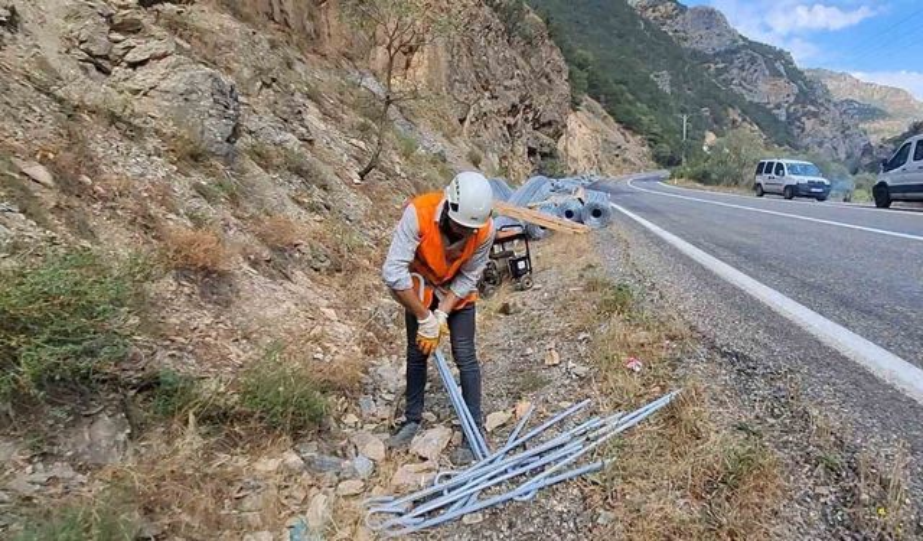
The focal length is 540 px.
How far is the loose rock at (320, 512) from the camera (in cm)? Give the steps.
Edges: (325, 493), (314, 531)
Real size ≈ 17.7 cm
Size in pixels = sqrt((325 - 314)^2 + (531 - 493)^2) = 40 px
Distance from the camera = focal length * real size / size in pixels = 540 * 17.7 / 40 = 238.9 cm
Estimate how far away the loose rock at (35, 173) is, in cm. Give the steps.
Edges: (11, 158), (54, 182)
Real size ≈ 35.0 cm
Size in pixels = sqrt((54 - 11)^2 + (182 - 158)^2) = 49 px
Distance from the camera = focal length * real size / size in pixels = 540 * 35.0 / 49 = 385.7 cm
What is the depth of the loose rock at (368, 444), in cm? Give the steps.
Edges: (351, 438), (386, 453)
Real size ≈ 21.8 cm
Size in pixels = sqrt((386 - 351)^2 + (453 - 438)^2) = 38 px
Distance from the camera = focal length * real size / size in pixels = 540 * 21.8 / 38 = 309.8 cm
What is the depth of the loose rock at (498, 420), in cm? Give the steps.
Edges: (483, 425), (512, 411)
Real size ≈ 19.0 cm
Size in pixels = sqrt((512 - 483)^2 + (425 - 411)^2) = 32 px
Distance from the camera = focal length * real size / size in pixels = 540 * 19.0 / 32 = 320.6 cm
